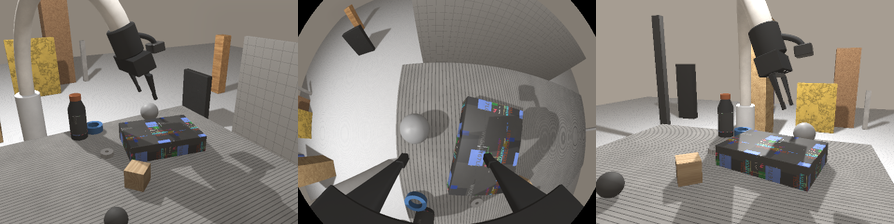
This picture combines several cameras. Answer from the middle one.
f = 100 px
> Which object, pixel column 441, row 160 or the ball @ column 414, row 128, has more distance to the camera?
pixel column 441, row 160
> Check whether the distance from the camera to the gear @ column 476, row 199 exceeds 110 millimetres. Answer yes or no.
yes
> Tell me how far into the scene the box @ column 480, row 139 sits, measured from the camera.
about 174 millimetres
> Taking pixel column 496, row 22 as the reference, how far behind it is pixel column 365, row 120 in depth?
about 478 millimetres
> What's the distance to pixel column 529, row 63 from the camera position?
about 584 millimetres
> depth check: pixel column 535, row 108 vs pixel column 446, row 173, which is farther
pixel column 535, row 108
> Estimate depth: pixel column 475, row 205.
about 175 millimetres
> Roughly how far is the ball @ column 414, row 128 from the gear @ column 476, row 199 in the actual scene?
about 220 millimetres
